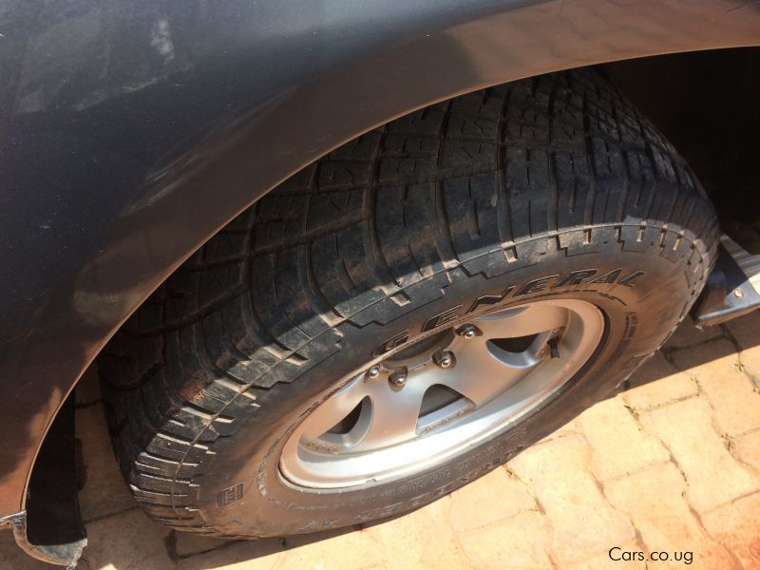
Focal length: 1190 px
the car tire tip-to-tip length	0.70 metres
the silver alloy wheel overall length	0.46 metres
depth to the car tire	1.25 metres
